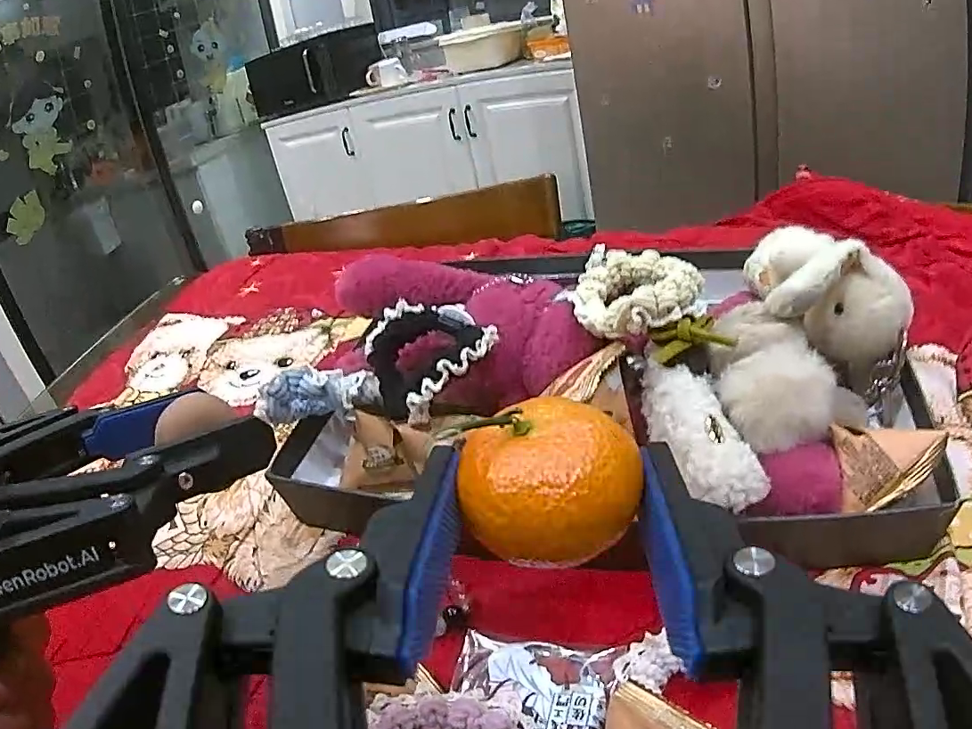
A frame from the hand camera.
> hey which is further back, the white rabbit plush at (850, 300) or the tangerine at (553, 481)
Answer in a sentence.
Of the white rabbit plush at (850, 300) and the tangerine at (553, 481), the one with the larger depth is the white rabbit plush.
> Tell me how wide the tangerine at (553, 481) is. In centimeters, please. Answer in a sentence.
The estimated width of the tangerine at (553, 481) is 3.7 cm.
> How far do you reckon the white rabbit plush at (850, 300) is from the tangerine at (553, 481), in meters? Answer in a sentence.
The 3D distance between the white rabbit plush at (850, 300) and the tangerine at (553, 481) comes to 0.199 m.
